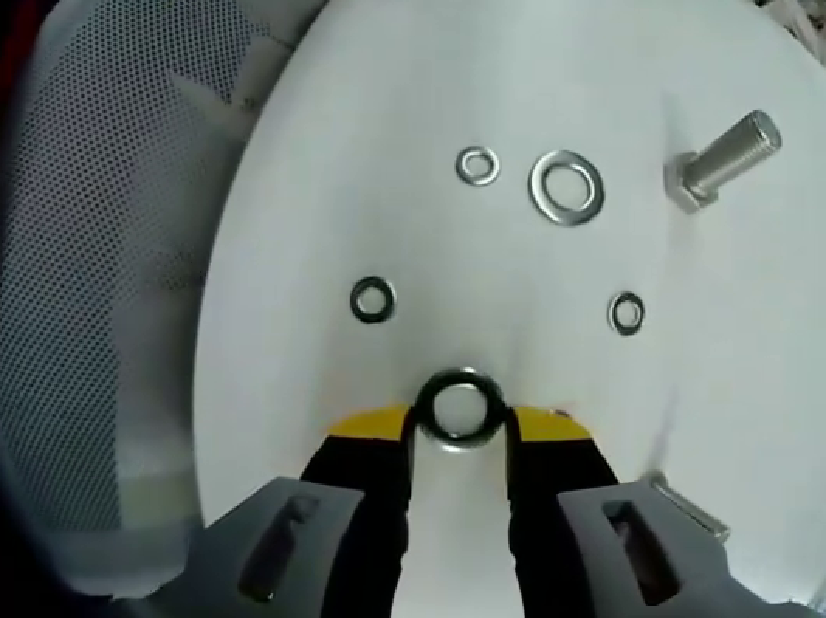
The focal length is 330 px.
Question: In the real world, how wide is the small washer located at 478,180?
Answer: approx. 1.9 centimetres

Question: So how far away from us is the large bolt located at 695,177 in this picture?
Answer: approx. 12.0 centimetres

